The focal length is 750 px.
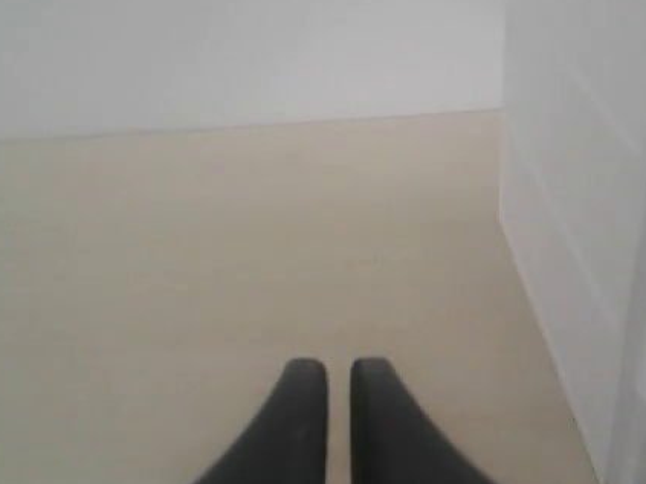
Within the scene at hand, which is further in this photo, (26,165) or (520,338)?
(26,165)

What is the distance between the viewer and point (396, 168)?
0.567 metres

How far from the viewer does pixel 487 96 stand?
64.4 centimetres

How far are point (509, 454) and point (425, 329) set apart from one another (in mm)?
94

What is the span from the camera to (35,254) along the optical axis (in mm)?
519

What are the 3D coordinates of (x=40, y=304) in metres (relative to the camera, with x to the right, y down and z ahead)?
(-0.172, 0.038, 0.467)

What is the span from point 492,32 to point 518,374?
343 mm

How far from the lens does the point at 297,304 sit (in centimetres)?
43.8

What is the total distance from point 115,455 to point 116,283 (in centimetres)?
14.6

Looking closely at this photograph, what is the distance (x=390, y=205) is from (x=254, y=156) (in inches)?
5.63

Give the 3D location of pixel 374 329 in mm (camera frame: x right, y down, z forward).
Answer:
(29, 48, 412)

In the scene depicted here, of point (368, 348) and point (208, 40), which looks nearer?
point (368, 348)

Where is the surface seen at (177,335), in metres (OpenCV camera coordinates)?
(-0.082, 0.052, 0.426)

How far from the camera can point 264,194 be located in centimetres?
55.5

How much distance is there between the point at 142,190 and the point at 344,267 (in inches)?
7.91

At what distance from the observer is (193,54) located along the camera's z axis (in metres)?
0.636

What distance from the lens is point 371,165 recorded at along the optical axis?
57.6 cm

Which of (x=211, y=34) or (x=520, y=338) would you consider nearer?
(x=520, y=338)

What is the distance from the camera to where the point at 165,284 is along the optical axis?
470 mm

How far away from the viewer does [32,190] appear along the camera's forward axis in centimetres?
60.4

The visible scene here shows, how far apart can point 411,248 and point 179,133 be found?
0.285 m
